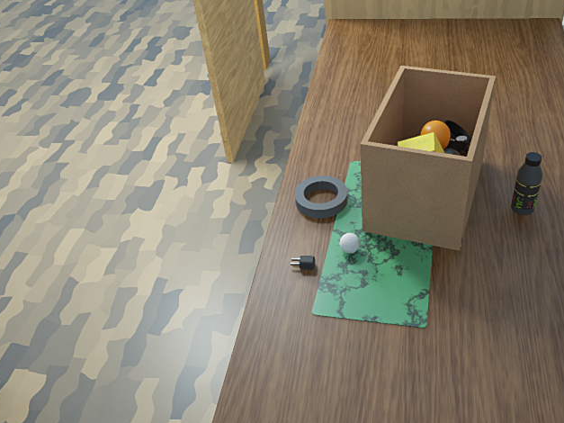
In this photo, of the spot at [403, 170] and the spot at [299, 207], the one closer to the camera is the spot at [403, 170].
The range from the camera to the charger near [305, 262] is one hundred thirteen centimetres.
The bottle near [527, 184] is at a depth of one hundred fourteen centimetres.
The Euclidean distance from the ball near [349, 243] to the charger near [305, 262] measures nine centimetres.
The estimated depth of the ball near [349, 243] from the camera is one hundred thirteen centimetres.
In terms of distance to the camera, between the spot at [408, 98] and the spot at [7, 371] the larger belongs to the spot at [7, 371].
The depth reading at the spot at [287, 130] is two hundred ninety-six centimetres.
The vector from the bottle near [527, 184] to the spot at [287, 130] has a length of one hundred ninety-two centimetres.
